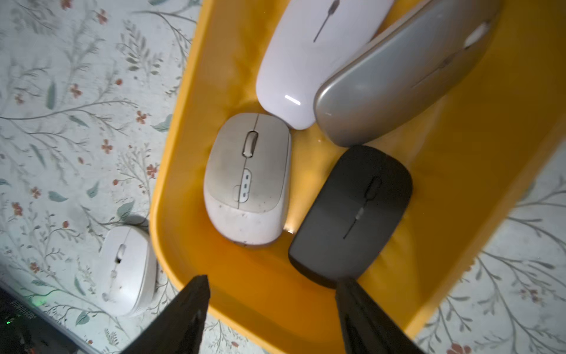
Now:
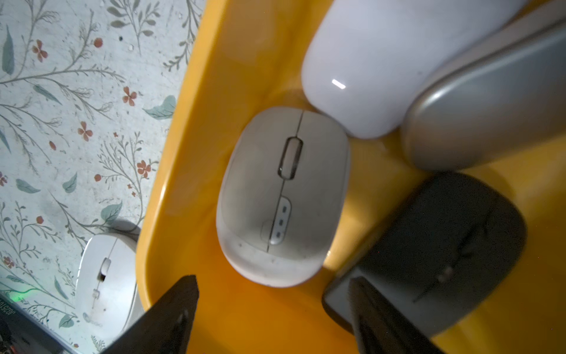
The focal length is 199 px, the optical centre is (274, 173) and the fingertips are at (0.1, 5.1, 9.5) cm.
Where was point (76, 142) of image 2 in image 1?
[99, 156]
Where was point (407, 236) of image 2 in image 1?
[333, 191]
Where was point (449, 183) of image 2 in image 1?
[355, 151]
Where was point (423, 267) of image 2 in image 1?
[345, 210]
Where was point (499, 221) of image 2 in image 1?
[390, 173]
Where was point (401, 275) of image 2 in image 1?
[332, 219]
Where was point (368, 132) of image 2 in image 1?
[302, 125]
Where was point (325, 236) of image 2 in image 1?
[277, 194]
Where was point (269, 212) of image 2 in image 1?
[237, 180]
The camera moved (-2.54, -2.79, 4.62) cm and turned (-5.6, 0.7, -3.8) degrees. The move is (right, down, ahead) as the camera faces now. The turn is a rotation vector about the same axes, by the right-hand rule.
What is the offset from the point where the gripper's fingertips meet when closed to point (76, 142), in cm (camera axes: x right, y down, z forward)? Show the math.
Match in image 1: (99, 156)
Lens distortion: small
Corrected for the turn = (99, 156) rotated by (5.6, -0.7, 3.8) degrees = (94, 124)
Parallax in x = 94 − 76 = 18 px
Pixels from centre = 94 − 274 = -180 px
Depth = (focal length × move right − pixels from centre × move ahead) ÷ parallax = (199 × (-2.54) − (-180) × 4.62) ÷ 18 = (-505.46 − (-831.6)) ÷ 18 = 326.14 ÷ 18 = 18.1 cm
Right of the camera ≈ -18.1 cm
Down from the camera ≈ -2.6 cm
Offset = (right, down, depth) − fingertips = (-18.1, -2.6, 18.1) − (0.1, 5.1, 9.5) = (-18.2, -7.7, 8.6) cm
If I closed now, would that point be between the fingertips? no
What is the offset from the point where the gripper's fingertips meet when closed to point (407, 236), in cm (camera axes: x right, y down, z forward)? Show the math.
Match in image 1: (333, 191)
Lens distortion: small
Corrected for the turn = (333, 191) rotated by (5.6, -0.7, 3.8) degrees = (329, 175)
Parallax in x = 329 − 407 = -78 px
Pixels from centre = 329 − 274 = 55 px
Depth = (focal length × move right − pixels from centre × move ahead) ÷ parallax = (199 × (-2.54) − 55 × 4.62) ÷ (-78) = (-505.46 − 254.1) ÷ (-78) = -759.56 ÷ (-78) = 9.7 cm
Right of the camera ≈ 6.6 cm
Down from the camera ≈ 2.9 cm
Offset = (right, down, depth) − fingertips = (6.6, 2.9, 9.7) − (0.1, 5.1, 9.5) = (6.5, -2.2, 0.2) cm
If I closed now, would that point be between the fingertips? no
